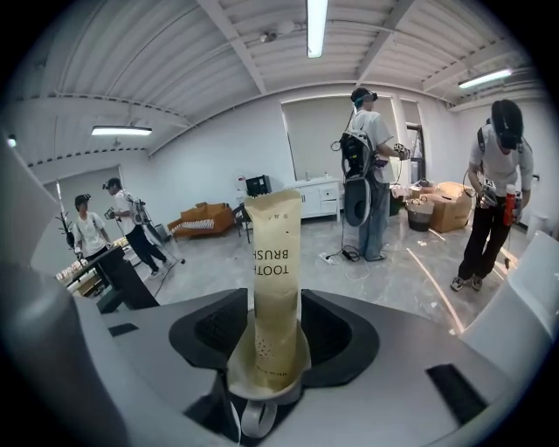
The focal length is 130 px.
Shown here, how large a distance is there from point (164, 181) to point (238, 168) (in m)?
2.369

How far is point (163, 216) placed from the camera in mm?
3398

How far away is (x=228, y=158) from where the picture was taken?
8.729ft

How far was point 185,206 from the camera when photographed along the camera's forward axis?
10.505 feet

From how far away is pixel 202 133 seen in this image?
8.169 ft

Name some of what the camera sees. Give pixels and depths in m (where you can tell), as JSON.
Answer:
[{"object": "toothbrush", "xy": [276, 254], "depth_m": 0.100}, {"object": "cup", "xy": [299, 371]}]

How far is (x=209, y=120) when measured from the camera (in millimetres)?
2374

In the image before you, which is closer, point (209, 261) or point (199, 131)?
point (209, 261)

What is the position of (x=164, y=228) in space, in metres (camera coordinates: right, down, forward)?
(-3.546, 0.139, 3.418)

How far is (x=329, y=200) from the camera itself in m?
2.262

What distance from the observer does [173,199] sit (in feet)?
10.395

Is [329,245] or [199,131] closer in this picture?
[329,245]

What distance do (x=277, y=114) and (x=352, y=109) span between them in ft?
5.212

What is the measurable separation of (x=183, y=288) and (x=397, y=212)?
12.291 feet

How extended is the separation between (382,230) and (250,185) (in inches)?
86.33

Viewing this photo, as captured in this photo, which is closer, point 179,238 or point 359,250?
point 359,250

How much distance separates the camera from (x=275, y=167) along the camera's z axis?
8.650 ft

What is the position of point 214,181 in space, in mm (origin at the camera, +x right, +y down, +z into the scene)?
(-1491, -1014, 2880)
